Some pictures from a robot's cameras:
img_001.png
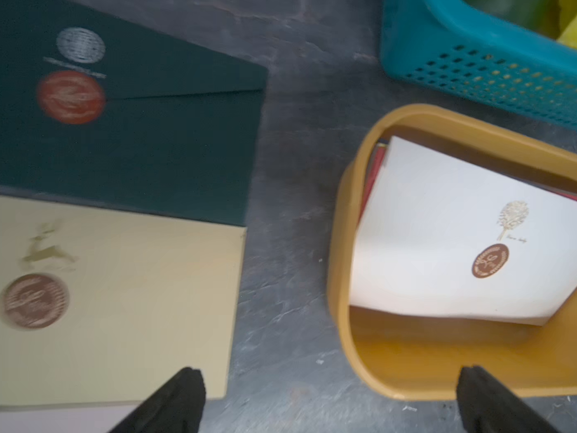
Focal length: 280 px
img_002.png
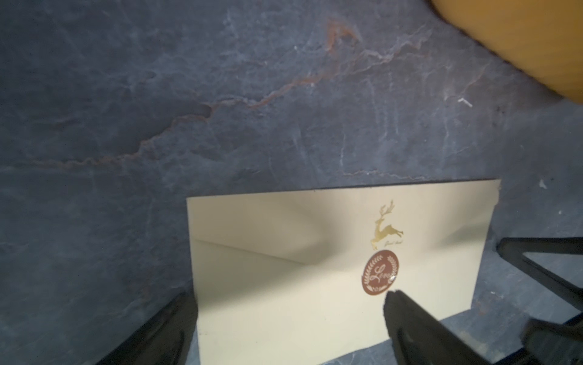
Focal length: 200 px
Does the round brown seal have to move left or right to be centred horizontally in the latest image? Left
